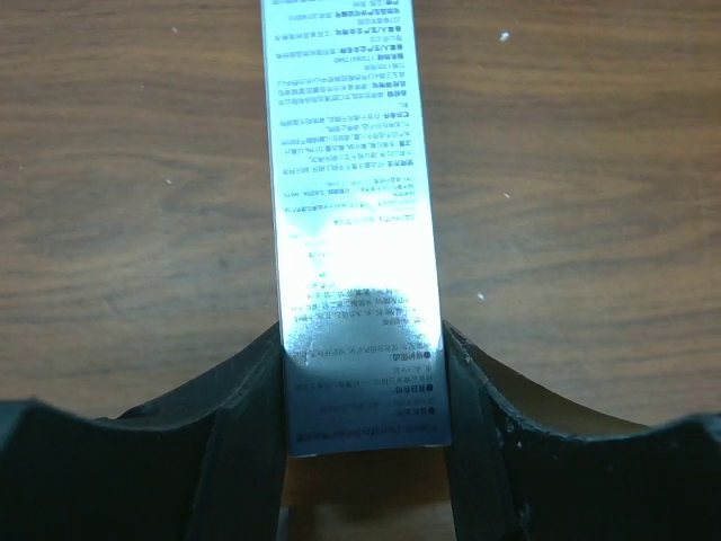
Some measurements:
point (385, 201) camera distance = 126 mm
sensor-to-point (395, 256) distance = 124 mm
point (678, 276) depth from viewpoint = 156 mm
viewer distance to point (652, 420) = 152 mm
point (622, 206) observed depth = 158 mm
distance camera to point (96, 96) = 162 mm
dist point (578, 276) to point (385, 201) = 79 mm
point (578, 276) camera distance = 156 mm
